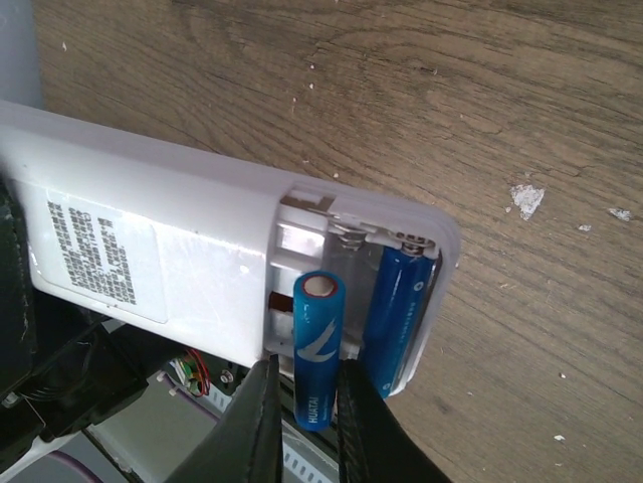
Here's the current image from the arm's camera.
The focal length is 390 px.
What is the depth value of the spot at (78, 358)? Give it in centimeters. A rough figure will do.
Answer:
34
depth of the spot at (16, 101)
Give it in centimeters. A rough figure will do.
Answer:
48
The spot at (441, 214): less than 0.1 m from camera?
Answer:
Yes.
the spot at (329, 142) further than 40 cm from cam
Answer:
No.
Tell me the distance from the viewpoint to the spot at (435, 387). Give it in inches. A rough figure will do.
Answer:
12
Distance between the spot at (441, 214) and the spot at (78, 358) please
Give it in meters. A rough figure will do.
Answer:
0.37
